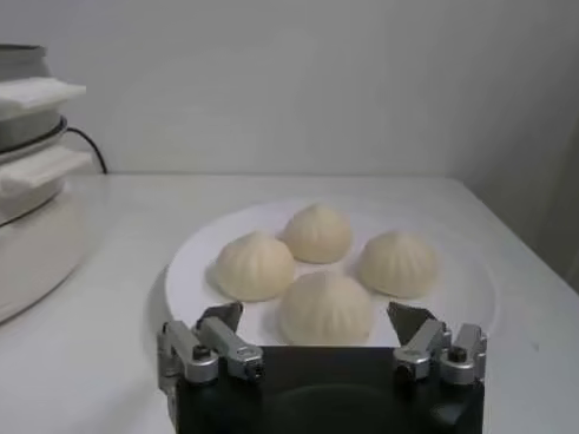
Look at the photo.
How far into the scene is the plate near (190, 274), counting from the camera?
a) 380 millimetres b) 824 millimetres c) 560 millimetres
a
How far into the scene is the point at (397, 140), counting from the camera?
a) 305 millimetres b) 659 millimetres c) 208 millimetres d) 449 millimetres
b
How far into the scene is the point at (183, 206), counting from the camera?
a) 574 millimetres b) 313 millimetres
a
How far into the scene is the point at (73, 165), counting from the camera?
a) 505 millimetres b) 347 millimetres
b
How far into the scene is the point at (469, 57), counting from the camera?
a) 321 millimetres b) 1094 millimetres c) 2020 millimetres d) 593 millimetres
d
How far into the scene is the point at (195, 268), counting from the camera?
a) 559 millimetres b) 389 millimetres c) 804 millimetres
b
